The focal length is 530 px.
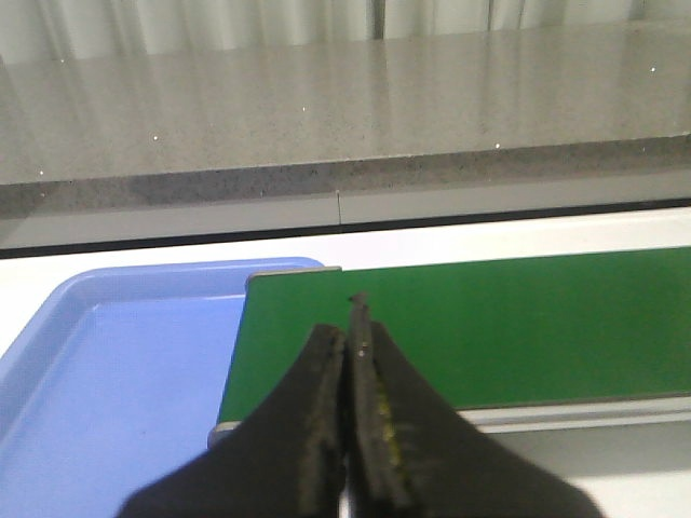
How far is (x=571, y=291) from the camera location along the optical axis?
0.396 metres

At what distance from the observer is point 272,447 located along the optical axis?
70 mm

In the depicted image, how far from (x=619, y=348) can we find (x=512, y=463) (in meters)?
0.320

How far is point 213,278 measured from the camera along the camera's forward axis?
51.9cm

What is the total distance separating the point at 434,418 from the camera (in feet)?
0.253

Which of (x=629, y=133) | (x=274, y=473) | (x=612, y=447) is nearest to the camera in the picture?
(x=274, y=473)

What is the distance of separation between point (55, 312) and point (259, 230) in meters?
0.226

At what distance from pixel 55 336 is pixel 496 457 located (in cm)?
49.6

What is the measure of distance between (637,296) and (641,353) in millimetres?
62

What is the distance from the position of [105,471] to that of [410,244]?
0.361 meters

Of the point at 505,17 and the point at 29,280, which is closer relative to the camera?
the point at 29,280

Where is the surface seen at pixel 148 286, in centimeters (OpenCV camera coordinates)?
(-19.5, 5.1, 52.3)

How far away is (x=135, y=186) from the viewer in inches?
22.84

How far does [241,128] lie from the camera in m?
0.680

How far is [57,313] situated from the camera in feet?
1.591

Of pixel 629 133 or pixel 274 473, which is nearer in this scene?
pixel 274 473

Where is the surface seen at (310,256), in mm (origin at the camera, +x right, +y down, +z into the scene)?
(-40, 24, 588)

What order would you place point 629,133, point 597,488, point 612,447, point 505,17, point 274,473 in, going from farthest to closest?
1. point 505,17
2. point 629,133
3. point 612,447
4. point 597,488
5. point 274,473

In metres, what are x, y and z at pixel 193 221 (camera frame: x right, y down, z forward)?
(-0.176, -0.015, 0.611)

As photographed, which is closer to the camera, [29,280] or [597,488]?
[597,488]

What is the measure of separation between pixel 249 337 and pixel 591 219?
0.422 metres

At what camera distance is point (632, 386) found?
0.315 m

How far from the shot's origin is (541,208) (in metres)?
0.611
